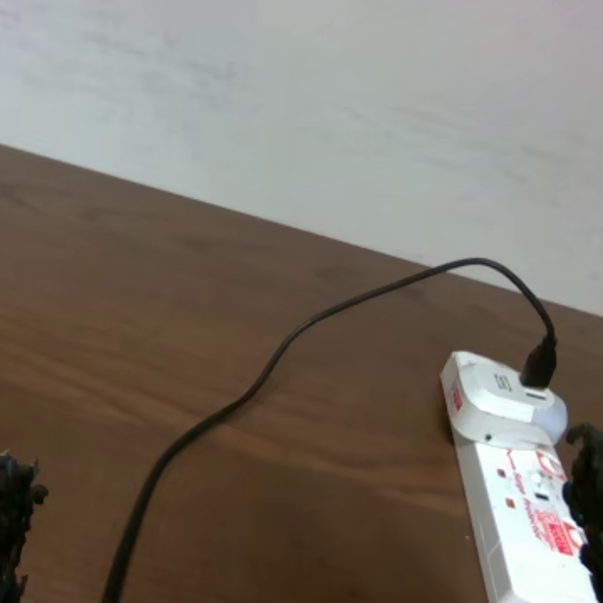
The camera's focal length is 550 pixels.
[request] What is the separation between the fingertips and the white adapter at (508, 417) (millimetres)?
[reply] about 273mm
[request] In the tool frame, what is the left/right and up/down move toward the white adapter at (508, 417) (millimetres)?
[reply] right 134mm, then down 131mm
